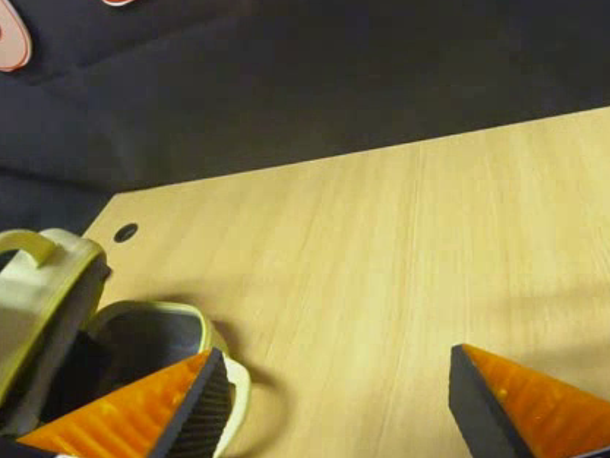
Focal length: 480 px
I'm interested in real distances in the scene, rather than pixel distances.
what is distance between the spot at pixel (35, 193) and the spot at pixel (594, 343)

About 101.7cm.

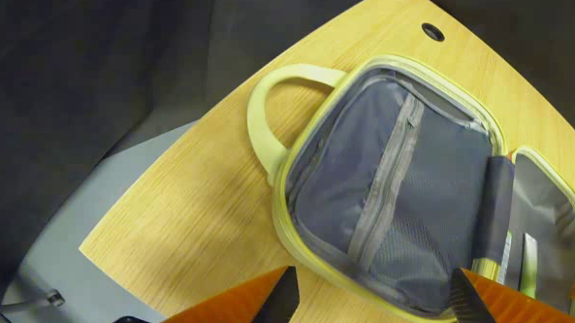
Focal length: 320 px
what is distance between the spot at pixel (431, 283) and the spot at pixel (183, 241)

About 23.7cm.

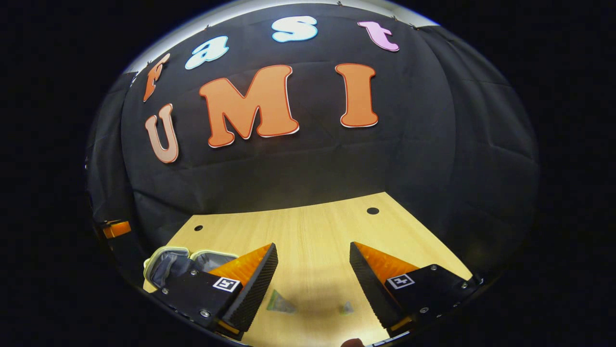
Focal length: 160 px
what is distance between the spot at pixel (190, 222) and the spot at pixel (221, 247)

About 34.6cm.

